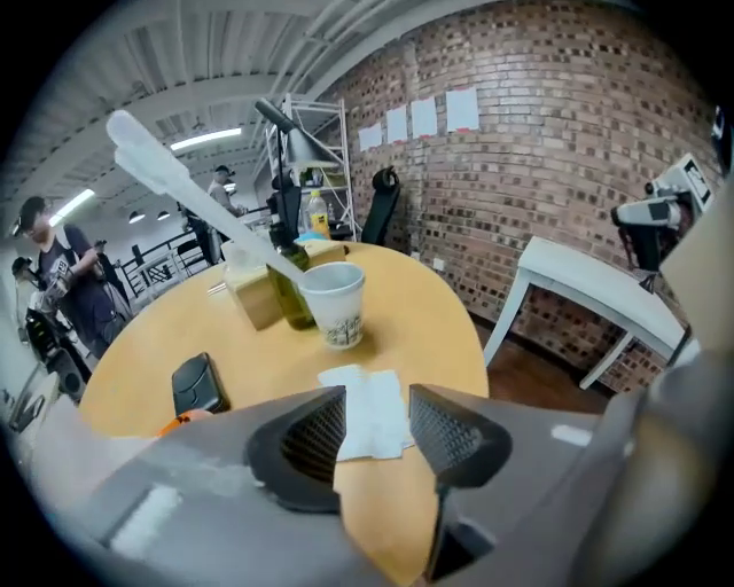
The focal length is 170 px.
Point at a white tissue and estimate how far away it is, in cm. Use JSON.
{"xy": [379, 431], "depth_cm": 14.0}
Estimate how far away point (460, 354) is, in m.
0.206
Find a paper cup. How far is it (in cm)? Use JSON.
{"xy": [342, 294], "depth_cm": 17.7}
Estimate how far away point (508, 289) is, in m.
1.000
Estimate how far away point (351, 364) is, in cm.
21.0
